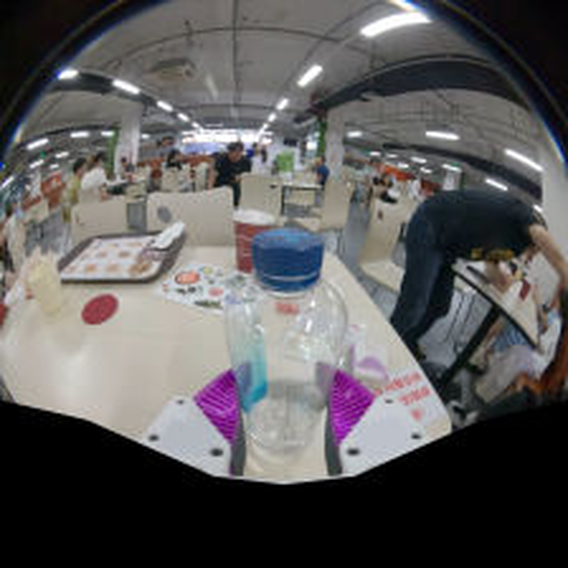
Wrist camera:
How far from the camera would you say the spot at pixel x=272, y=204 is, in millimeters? 1733 millimeters.
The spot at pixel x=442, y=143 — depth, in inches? 166.1 inches.
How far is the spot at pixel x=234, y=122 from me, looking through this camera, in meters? 5.871 meters.
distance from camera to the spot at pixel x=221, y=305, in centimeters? 38.2 centimeters.
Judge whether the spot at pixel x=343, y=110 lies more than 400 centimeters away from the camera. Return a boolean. True
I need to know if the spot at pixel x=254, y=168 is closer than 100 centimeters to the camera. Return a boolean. False
